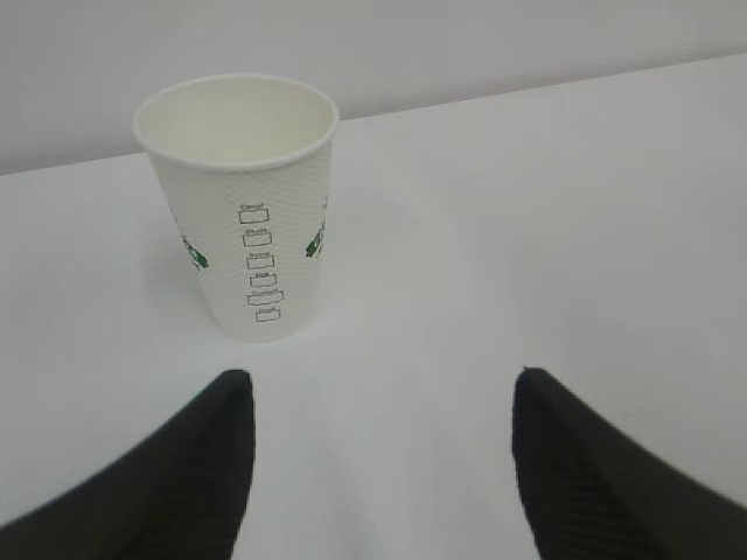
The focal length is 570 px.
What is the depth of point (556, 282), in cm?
34.9
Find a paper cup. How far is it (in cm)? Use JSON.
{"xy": [237, 145], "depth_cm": 30.2}
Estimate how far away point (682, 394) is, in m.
0.286
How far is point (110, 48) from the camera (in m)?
0.420
